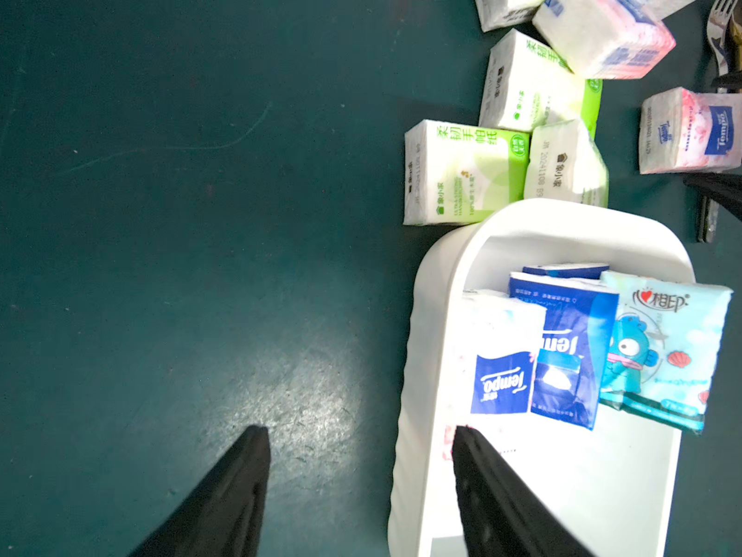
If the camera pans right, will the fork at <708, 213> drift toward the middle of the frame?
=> Yes
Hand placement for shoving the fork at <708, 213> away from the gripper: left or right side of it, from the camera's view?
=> Left
